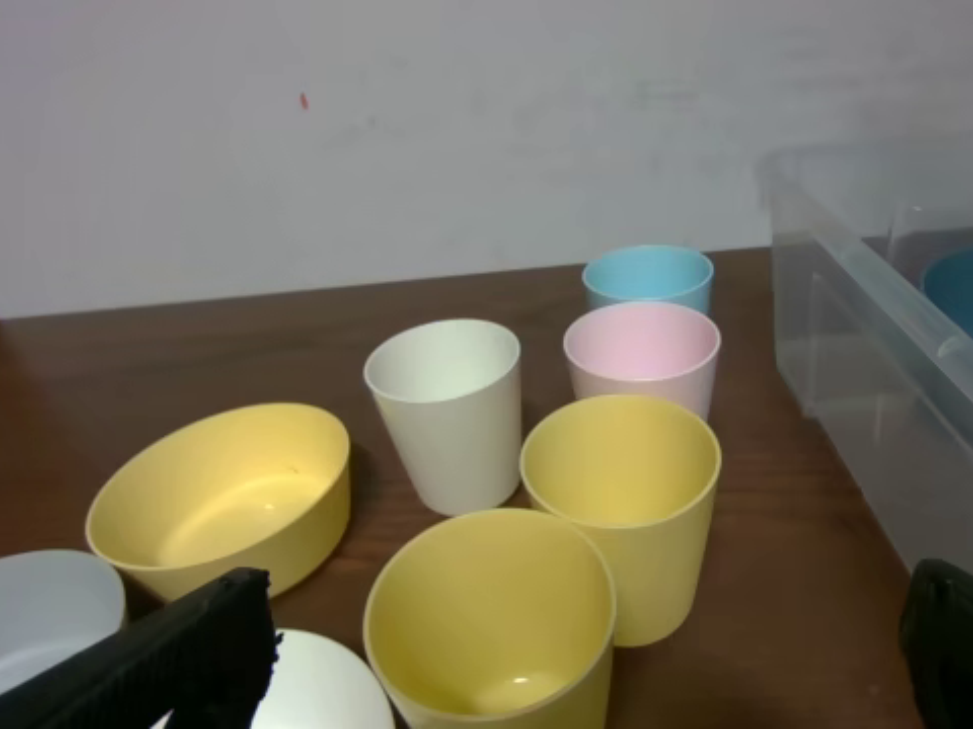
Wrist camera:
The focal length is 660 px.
Question: Robot, how far forward along the gripper's axis is the yellow cup at (621,456) from your fingertips?
[A] 29.7 cm
[B] 10.4 cm
[C] 6.1 cm
[D] 17.5 cm
Answer: D

Question: Robot, how far forward along the gripper's axis is the pink cup at (643,345) from your fingertips?
[A] 25.4 cm
[B] 45.9 cm
Answer: A

Question: Robot, how far forward along the gripper's axis is the white bowl at (27,608) from your fingertips?
[A] 30.1 cm
[B] 20.6 cm
[C] 14.1 cm
Answer: C

Question: What translation, sideways and vertical only, points the jaws at the white bowl at (27,608)?
[A] right: 24.3 cm, up: 15.2 cm
[B] left: 24.3 cm, up: 15.2 cm
[C] right: 24.3 cm, down: 15.2 cm
[D] left: 24.3 cm, down: 15.2 cm
Answer: D

Question: what sideways move puts the gripper in line with the yellow cup at (621,456)?
[A] right: 2.1 cm
[B] left: 2.1 cm
Answer: A

Question: If you want to line up with the pink cup at (643,345), is it a left or a right move?
[A] left
[B] right
Answer: B

